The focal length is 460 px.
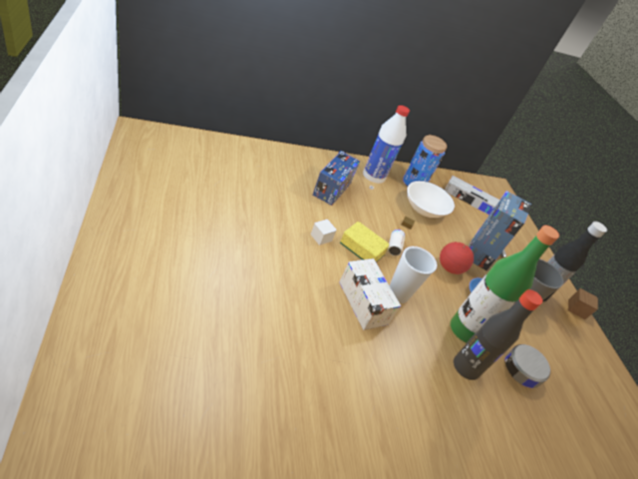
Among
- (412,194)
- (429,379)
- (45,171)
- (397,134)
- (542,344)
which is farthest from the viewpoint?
(412,194)

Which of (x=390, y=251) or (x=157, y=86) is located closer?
(x=390, y=251)

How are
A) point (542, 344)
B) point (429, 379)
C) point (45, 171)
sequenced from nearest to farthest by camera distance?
point (45, 171) → point (429, 379) → point (542, 344)

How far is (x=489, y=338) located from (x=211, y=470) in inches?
20.17

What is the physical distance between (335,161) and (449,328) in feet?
1.623

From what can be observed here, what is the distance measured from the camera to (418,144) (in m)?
1.562

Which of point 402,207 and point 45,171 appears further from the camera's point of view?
point 402,207

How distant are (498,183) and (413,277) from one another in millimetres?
725

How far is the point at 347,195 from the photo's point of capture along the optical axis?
1214 millimetres

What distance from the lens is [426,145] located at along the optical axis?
1.225m

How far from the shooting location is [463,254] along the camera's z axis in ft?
3.470

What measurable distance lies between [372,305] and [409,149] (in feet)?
2.780

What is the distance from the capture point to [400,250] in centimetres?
107.9

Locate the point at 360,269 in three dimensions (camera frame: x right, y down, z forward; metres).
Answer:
(0.084, 0.062, 0.935)

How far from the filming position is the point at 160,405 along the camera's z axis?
0.707 meters

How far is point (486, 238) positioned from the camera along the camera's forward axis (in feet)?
3.606

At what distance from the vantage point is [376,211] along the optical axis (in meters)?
1.199

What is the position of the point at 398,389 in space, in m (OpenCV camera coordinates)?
(0.145, 0.275, 0.841)

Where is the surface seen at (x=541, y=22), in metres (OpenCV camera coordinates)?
(0.635, -0.618, 1.306)

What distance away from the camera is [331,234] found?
1045 millimetres

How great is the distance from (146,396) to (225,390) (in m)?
0.123

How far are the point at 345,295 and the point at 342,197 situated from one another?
1.082ft
